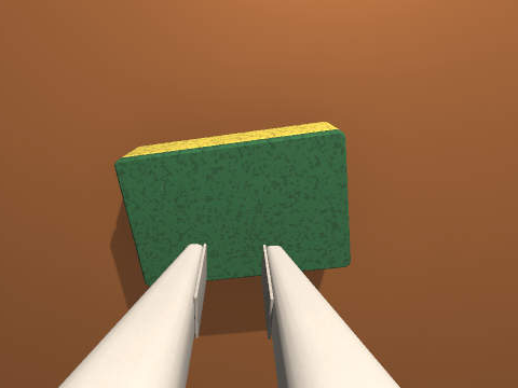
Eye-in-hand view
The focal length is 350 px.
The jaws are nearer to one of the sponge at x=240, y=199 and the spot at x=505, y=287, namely the sponge at x=240, y=199.
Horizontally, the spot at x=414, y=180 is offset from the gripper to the right.
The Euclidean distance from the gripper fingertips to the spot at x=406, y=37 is 13.2 centimetres.
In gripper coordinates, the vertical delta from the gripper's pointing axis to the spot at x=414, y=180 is 0.5 centimetres up.
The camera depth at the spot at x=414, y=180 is 18.4 centimetres.
